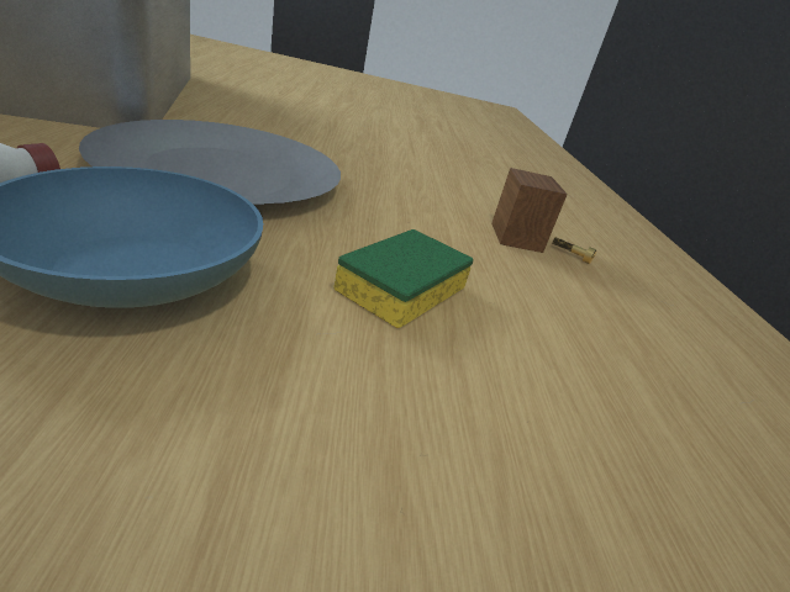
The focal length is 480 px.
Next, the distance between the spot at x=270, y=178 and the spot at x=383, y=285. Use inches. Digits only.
9
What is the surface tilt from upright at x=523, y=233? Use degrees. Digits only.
0
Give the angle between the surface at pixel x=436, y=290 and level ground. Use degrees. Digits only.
88
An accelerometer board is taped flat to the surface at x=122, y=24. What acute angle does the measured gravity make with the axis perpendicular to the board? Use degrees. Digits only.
90
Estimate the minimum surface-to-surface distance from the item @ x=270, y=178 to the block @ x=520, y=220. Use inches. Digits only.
6
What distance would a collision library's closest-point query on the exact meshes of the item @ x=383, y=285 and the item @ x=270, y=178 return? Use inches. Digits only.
4
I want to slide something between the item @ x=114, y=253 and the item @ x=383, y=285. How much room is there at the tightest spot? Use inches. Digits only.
2
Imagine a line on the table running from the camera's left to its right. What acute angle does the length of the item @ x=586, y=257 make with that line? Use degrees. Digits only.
36
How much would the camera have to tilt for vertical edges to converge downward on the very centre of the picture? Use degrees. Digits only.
59
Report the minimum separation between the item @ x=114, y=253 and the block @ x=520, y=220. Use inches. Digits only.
9
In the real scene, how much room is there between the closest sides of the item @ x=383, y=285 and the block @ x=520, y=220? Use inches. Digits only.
4
